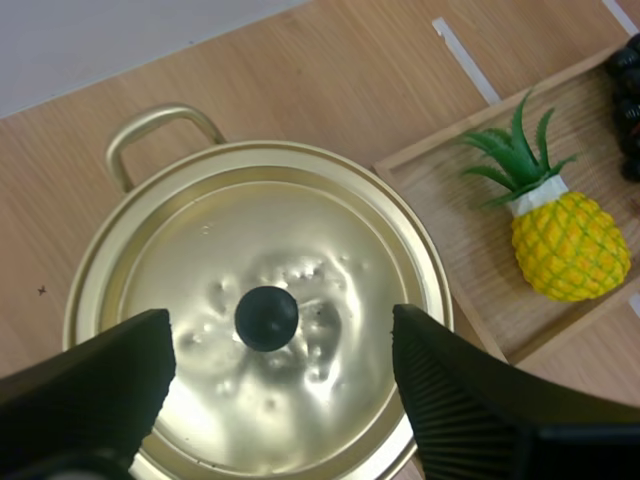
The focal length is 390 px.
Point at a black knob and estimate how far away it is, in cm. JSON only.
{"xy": [267, 310], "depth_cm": 15.0}
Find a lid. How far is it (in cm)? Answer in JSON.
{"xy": [238, 219], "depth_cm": 18.8}
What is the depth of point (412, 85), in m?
0.30
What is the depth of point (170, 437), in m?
0.16
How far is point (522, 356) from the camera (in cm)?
24.5
